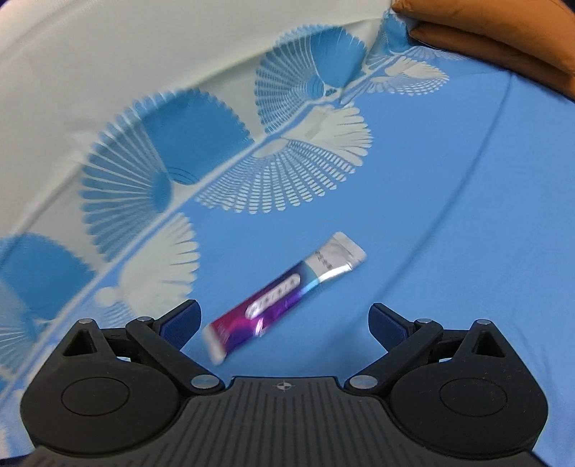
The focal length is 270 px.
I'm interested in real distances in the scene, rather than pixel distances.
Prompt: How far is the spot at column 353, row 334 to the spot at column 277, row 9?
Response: About 18.2 inches.

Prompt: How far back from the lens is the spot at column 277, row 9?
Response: About 12.3 inches.

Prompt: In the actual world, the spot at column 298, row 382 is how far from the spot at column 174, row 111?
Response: About 13.6 inches.

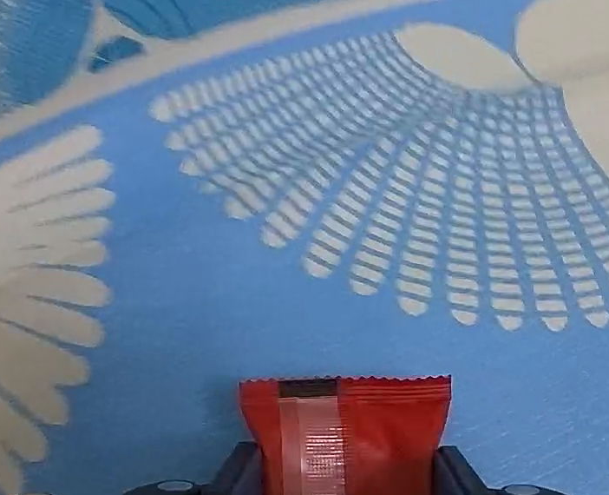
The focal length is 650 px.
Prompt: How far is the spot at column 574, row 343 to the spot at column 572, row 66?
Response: About 4.6 inches.

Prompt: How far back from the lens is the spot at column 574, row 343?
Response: About 7.5 inches.

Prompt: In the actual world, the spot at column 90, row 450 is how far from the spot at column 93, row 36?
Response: About 5.3 inches.

